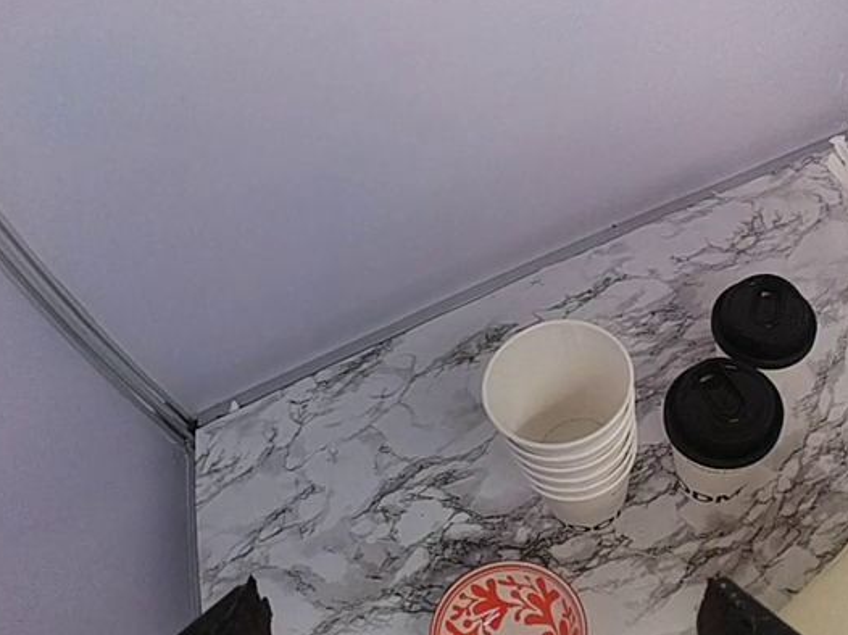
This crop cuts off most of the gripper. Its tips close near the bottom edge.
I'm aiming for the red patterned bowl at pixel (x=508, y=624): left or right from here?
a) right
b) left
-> a
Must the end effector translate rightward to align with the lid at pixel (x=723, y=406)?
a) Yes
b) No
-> a
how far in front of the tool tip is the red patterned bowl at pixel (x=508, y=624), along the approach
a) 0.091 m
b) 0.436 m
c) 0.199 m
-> c
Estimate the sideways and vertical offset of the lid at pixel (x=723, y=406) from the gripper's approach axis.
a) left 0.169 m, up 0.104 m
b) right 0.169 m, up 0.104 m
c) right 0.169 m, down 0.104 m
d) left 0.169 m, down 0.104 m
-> c
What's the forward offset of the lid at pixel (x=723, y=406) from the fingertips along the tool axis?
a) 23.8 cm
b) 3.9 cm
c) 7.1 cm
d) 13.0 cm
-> a
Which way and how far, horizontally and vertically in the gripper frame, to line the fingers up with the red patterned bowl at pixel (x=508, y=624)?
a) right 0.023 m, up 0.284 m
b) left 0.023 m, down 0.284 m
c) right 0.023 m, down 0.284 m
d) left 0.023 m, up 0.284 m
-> c
